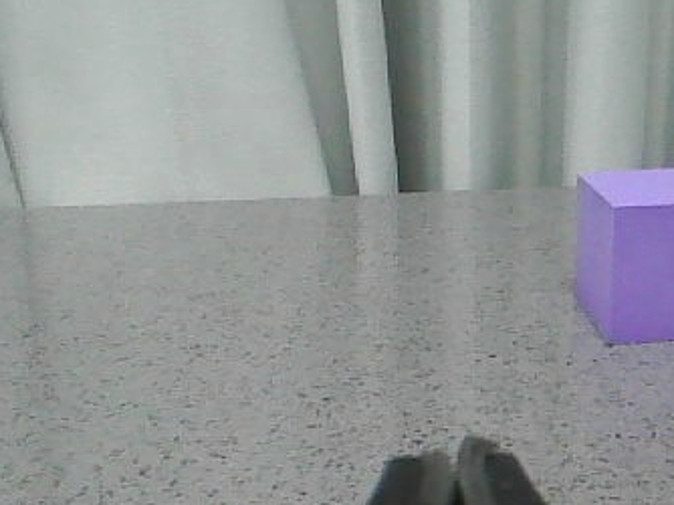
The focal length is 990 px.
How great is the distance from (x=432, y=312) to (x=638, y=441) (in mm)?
143

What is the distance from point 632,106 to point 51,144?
14.88 inches

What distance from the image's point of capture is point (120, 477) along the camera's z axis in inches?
12.90

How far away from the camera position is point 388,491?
0.106 m

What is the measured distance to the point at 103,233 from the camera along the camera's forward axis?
603 millimetres

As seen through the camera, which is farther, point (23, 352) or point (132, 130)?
point (132, 130)

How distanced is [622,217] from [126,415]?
0.667 ft

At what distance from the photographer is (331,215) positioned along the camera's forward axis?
2.019ft

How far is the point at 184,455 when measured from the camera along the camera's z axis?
33.9 cm

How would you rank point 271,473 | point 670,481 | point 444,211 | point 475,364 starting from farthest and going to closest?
point 444,211
point 475,364
point 271,473
point 670,481

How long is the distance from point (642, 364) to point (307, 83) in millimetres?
342

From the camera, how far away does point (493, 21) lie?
63.5 centimetres

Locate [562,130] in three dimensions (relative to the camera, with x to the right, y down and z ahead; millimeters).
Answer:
(153, -84, 667)

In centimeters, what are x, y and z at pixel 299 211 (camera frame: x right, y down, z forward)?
(-2.3, -2.6, 62.9)

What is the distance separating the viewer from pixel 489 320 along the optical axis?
17.09 inches

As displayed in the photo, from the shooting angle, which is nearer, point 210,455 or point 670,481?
point 670,481

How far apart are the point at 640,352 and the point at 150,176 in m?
0.379

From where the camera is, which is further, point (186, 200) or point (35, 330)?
point (186, 200)

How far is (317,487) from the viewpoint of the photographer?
12.23 inches

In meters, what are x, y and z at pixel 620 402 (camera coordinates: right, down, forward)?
(0.103, 0.055, 0.349)

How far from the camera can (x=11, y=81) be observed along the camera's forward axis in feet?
2.132

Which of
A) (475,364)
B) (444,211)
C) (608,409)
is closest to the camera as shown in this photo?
(608,409)

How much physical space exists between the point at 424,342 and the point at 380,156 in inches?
10.19
